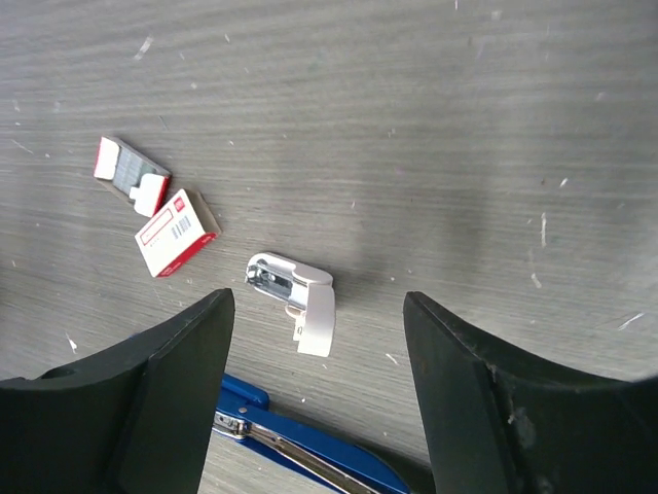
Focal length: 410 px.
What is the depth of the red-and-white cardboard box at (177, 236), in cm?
31.7
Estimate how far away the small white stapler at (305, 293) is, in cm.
25.9
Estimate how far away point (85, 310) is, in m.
0.388
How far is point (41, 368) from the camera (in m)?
0.439
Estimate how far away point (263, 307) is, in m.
0.291
